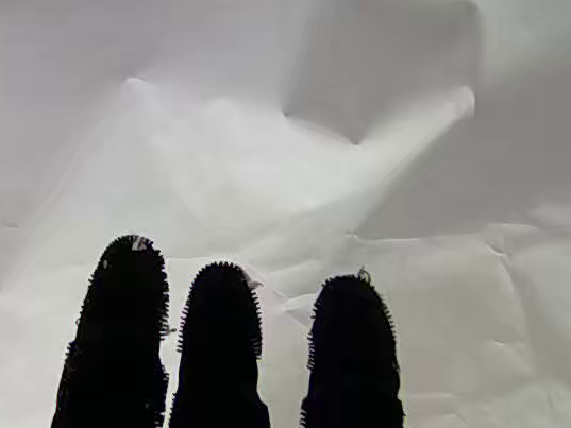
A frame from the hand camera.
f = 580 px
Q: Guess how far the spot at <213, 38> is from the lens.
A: 659 millimetres
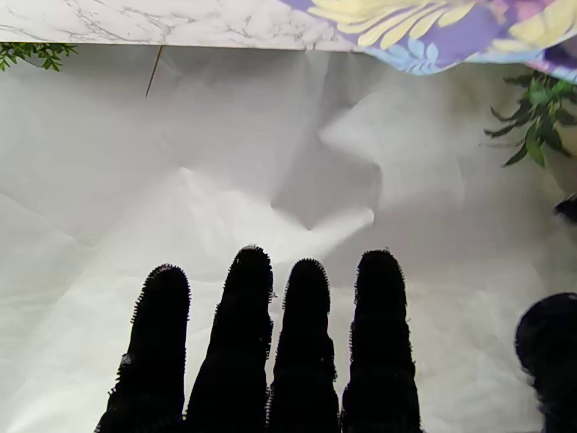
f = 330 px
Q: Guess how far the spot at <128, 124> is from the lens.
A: 580 millimetres
